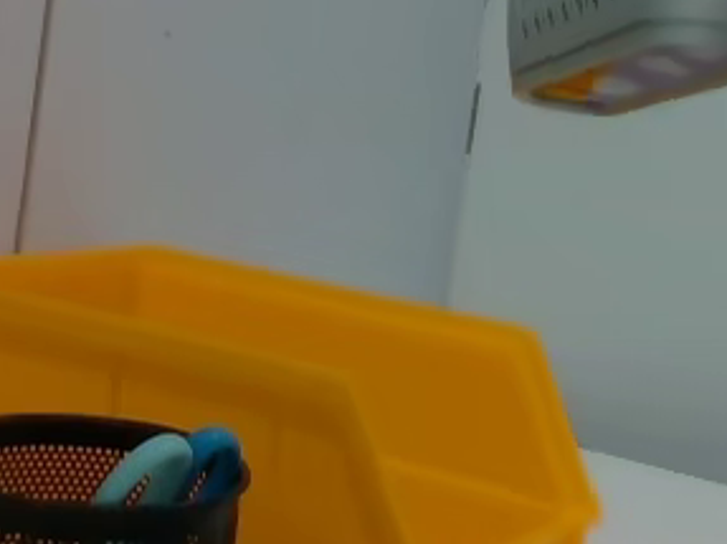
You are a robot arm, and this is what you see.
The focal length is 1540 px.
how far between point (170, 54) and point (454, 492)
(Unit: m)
roughly 0.24 m
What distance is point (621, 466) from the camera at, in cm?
roughly 88 cm
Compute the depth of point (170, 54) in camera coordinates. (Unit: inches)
roughly 27 in
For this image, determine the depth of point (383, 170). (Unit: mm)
roughly 874 mm
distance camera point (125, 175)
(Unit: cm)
roughly 67 cm
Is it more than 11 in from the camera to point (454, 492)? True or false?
true
